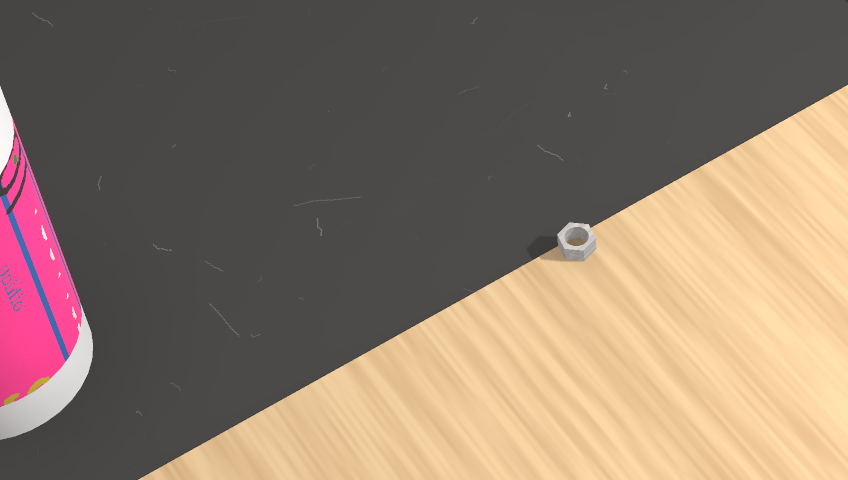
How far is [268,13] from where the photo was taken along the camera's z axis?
674 mm

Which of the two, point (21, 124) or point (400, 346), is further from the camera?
point (21, 124)

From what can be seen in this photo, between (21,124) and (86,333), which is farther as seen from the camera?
(21,124)

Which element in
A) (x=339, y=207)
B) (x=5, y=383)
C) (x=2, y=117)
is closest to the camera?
(x=2, y=117)

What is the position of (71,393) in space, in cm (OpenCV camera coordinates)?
(-9.8, 4.3, 58.6)

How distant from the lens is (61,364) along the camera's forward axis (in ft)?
1.888

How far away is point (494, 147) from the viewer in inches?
24.82

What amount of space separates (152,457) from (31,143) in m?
0.126

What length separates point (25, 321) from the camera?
55.2cm

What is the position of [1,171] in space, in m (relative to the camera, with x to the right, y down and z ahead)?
(-0.104, -0.017, 0.518)

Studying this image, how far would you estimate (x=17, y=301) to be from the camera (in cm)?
54.6

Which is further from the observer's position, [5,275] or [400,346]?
[400,346]

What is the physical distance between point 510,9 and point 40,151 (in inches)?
6.03

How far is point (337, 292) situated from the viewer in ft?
1.975

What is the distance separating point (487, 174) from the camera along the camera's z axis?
24.57 inches

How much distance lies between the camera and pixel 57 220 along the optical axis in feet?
2.062

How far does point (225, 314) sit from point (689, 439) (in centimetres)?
13.8

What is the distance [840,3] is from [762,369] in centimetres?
14.2

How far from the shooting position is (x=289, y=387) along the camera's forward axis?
1.914 ft

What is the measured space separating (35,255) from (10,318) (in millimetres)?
18

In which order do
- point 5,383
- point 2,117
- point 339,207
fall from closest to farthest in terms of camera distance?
point 2,117, point 5,383, point 339,207

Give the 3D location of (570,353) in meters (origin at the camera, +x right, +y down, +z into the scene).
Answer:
(0.040, 0.031, 0.580)
